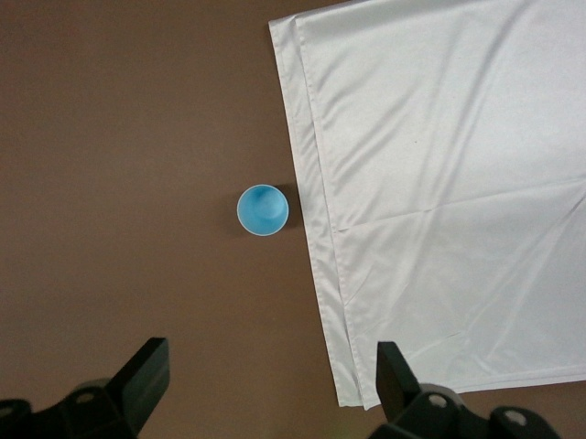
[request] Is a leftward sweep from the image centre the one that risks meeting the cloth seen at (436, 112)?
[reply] No.
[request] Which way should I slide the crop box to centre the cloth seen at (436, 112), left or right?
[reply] Right.
